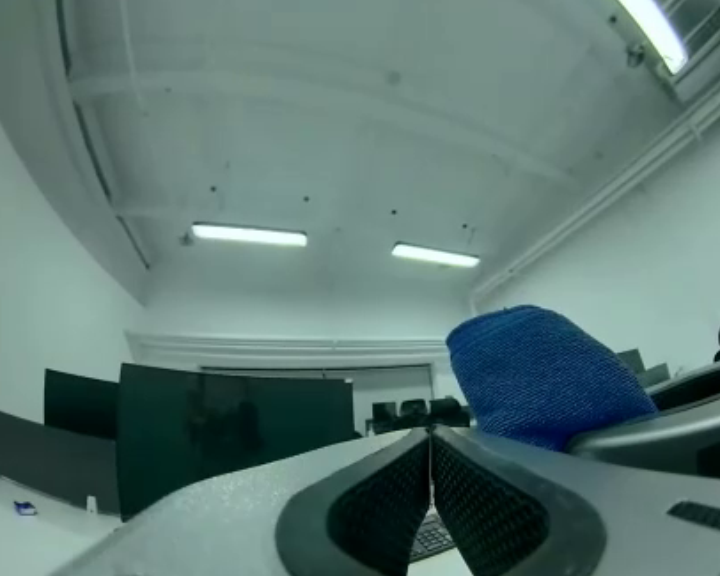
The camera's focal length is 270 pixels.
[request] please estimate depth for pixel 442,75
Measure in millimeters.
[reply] 1791
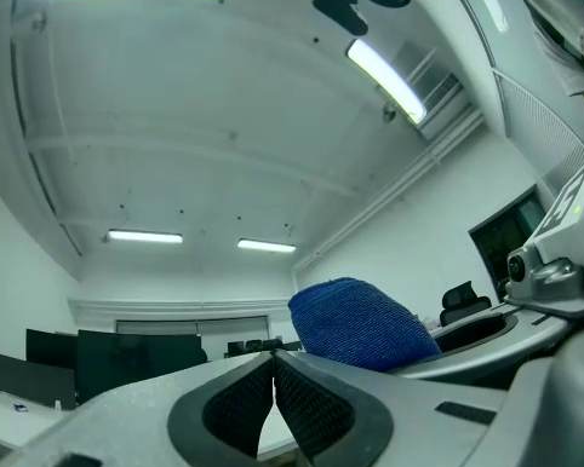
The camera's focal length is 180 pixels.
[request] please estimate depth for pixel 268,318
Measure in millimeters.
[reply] 4108
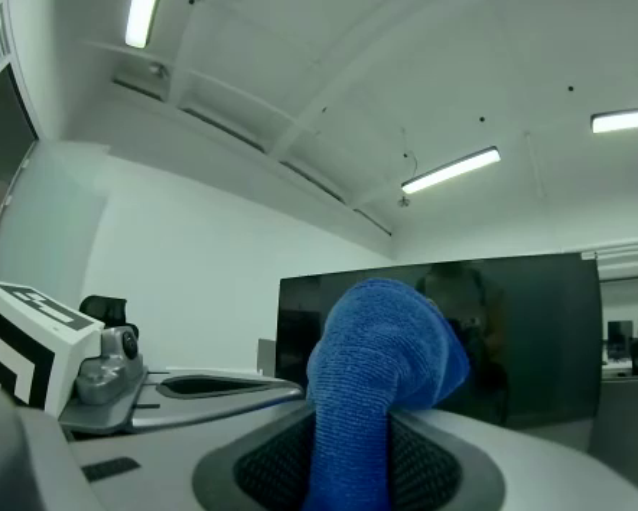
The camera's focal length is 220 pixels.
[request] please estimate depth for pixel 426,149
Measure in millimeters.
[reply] 2519
